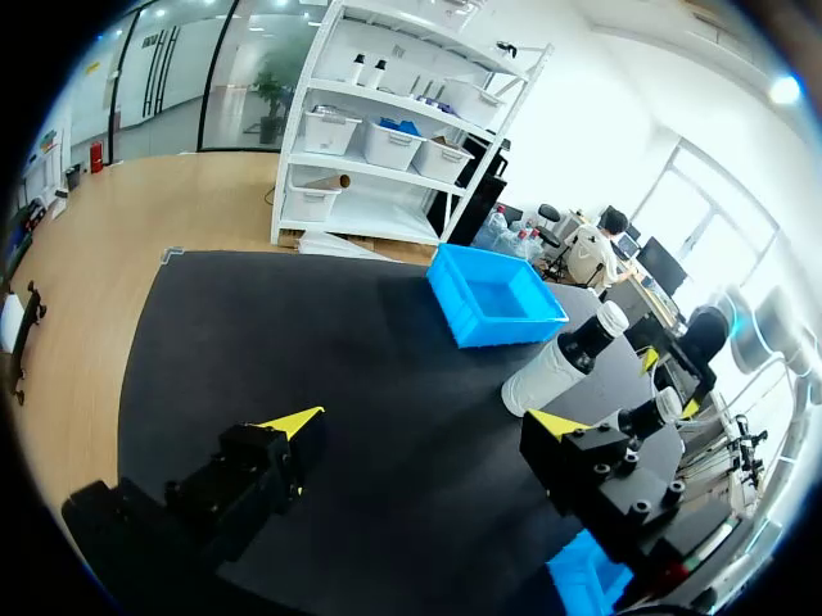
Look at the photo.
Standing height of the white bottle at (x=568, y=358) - 18.8 cm
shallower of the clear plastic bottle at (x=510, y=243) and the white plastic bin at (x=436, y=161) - the white plastic bin
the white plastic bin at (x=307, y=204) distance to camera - 133.6 cm
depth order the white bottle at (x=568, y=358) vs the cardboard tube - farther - the cardboard tube
